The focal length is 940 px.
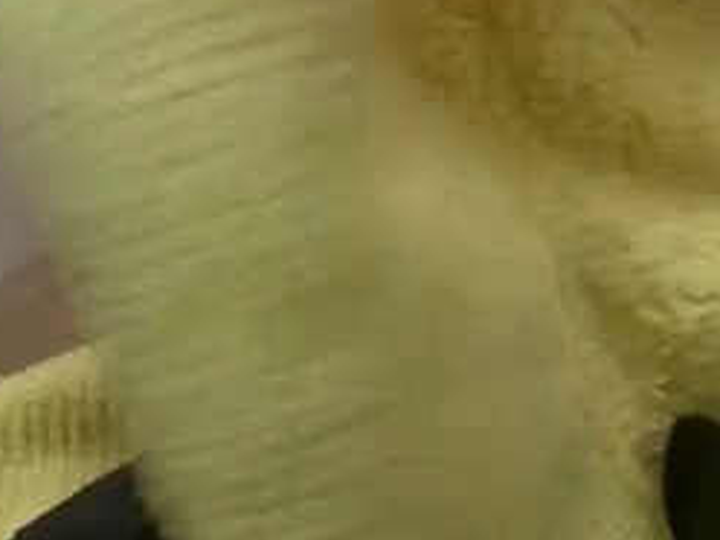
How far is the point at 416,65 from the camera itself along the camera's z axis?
9.1 cm

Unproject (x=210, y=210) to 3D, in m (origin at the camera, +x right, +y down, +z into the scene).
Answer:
(-0.012, -0.005, 0.079)

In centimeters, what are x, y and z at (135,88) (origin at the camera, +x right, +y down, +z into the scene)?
(-1.8, -1.5, 7.8)

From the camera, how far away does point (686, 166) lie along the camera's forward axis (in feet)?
0.31

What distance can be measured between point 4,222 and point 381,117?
2.05 inches

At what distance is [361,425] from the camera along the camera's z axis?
8.2cm

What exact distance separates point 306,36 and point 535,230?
3.1 centimetres

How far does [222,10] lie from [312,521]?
0.145 ft

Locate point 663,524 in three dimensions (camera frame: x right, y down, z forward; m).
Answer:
(0.033, 0.028, 0.100)

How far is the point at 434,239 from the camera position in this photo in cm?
8.5

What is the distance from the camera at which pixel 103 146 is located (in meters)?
0.08

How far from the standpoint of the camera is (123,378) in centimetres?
8.3

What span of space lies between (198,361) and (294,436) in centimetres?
1.1

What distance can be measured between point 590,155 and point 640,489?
3.6 cm

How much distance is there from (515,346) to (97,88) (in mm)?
44

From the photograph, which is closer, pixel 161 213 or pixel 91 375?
pixel 161 213

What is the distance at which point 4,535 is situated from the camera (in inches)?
3.86

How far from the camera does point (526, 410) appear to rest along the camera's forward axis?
0.09 metres

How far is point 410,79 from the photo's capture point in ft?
0.29
